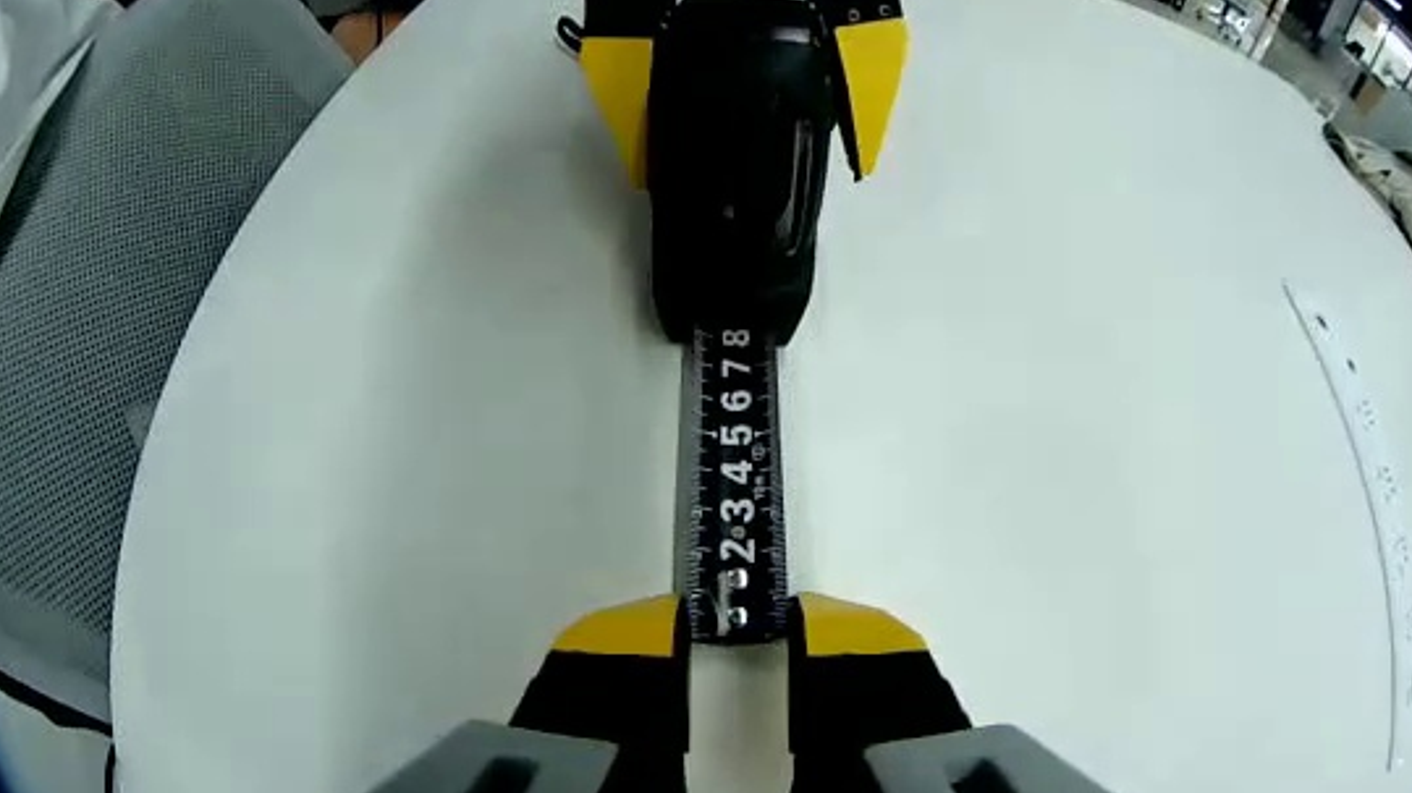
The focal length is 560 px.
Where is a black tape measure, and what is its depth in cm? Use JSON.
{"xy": [737, 501], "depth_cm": 12.8}
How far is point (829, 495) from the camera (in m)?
0.143
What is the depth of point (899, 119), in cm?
24.3
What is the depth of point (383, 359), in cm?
16.1
